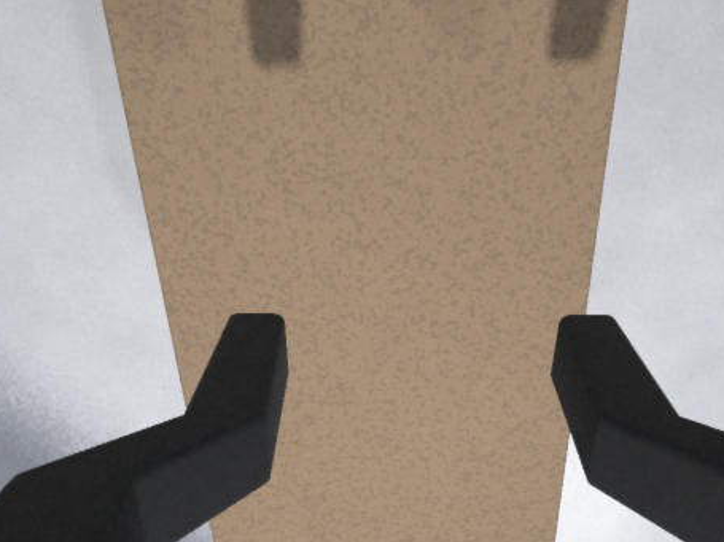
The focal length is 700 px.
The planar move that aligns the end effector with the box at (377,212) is 0.7 cm left and 0.6 cm up.
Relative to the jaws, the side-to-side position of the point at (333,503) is 1.8 cm left.
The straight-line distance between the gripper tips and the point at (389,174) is 4.0 cm.
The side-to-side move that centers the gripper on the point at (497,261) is 1.8 cm right.
